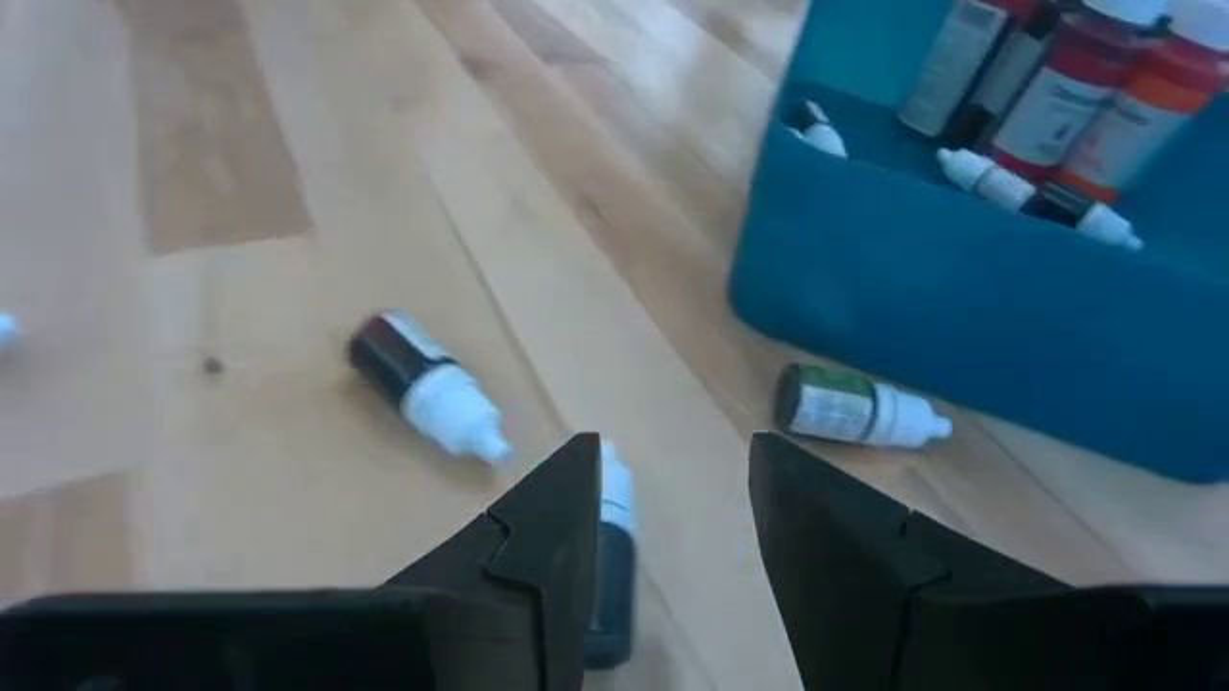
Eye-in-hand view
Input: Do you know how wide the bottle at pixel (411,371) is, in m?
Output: 0.017m
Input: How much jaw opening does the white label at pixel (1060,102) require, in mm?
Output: 30mm
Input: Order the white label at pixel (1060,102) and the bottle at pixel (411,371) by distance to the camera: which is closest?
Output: the bottle
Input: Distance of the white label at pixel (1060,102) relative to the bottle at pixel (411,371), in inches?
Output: 11.4in
